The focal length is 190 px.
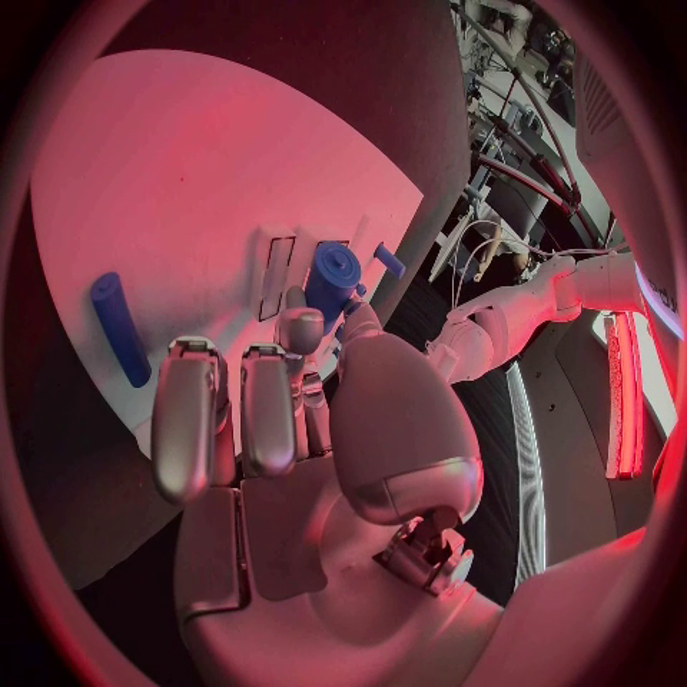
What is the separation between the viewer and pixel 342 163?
117 millimetres

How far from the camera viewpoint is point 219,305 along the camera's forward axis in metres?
0.112

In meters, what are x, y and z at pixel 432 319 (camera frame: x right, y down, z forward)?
(1.056, -0.204, 1.979)

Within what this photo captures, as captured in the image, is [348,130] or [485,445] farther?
[485,445]

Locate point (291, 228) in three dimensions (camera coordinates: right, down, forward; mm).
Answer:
(-32, -64, 122)

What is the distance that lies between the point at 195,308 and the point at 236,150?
2.94 inches

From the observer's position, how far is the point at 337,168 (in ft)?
0.382

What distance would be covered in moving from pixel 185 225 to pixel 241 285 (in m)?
0.054

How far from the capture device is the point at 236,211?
0.278ft

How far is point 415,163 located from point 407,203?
53 mm

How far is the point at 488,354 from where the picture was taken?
0.896 feet

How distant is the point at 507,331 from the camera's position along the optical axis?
0.876ft

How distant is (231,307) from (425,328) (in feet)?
6.528

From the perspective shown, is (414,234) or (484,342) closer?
(484,342)

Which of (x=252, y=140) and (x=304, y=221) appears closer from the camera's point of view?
(x=252, y=140)

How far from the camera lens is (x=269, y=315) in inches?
5.59

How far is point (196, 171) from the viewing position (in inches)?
2.23
